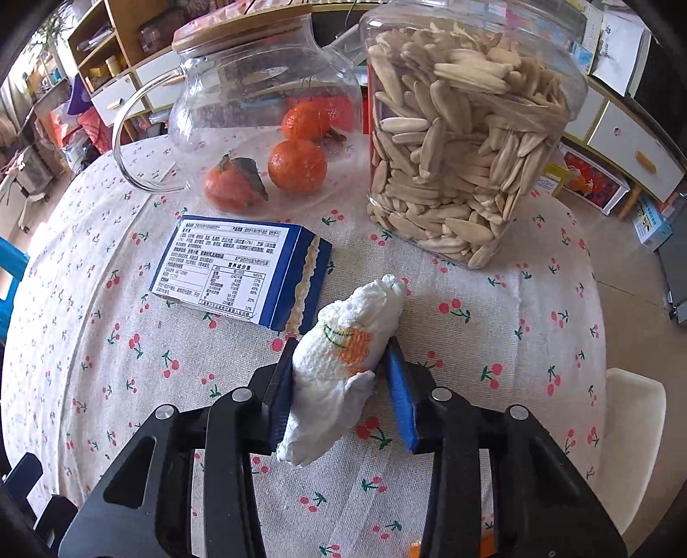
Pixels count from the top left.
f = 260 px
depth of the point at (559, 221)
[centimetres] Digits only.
16.1
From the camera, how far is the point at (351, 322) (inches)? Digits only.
4.0
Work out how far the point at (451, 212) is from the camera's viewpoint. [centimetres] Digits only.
12.4
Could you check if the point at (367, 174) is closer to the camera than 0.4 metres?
Yes
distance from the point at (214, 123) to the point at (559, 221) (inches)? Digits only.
10.1
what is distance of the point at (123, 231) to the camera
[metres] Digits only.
0.172
